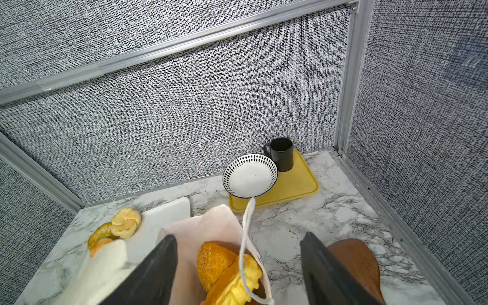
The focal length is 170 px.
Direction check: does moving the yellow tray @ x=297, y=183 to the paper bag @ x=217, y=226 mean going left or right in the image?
left
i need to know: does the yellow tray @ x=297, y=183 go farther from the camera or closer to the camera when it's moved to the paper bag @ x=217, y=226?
closer
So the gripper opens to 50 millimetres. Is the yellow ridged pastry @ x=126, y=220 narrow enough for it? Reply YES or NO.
NO
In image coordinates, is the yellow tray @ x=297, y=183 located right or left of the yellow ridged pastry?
right
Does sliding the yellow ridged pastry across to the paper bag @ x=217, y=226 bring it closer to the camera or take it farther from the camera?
closer
